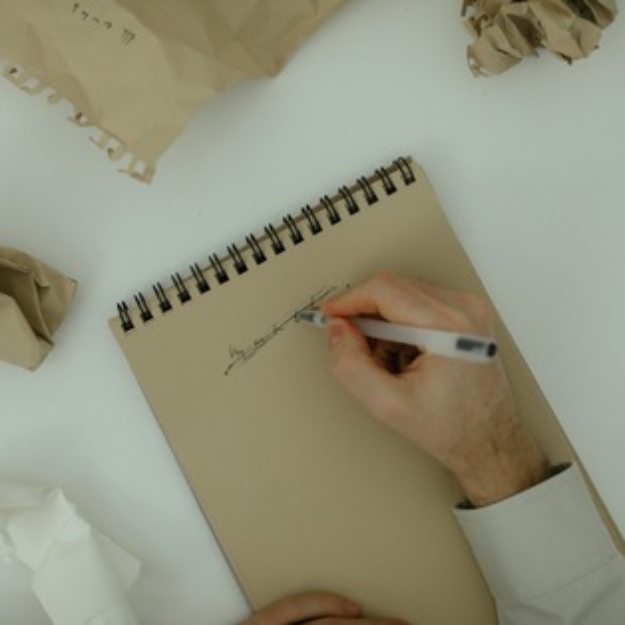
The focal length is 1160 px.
Q1. Width of the pen near x=416, y=337 please. (in cm) No need to be exact. Format: JSON
A1. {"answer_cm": 1}

Q2. Estimate the actual length of the notebook spiral binding. (in cm) No need to be exact. Format: JSON
A2. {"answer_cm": 22}

Q3. How wide must the gripper open to fit around the white shirt cuff (cm)? No need to be exact. Format: JSON
A3. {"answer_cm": 8}

Q4. Find the depth of the notebook spiral binding. (in cm) No need to be exact. Format: JSON
A4. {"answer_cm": 78}

